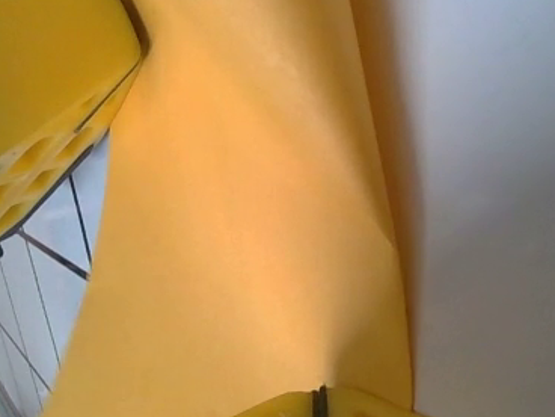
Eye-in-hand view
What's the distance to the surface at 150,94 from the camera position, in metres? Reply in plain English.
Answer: The distance between the lens and the surface at 150,94 is 0.121 metres.
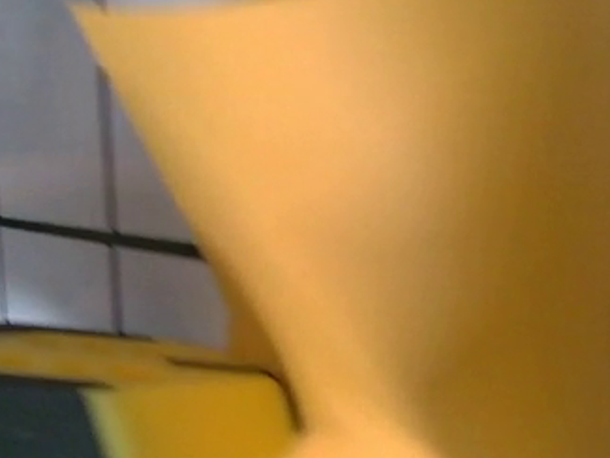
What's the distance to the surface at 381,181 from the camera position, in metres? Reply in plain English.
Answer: The distance between the lens and the surface at 381,181 is 0.115 metres.
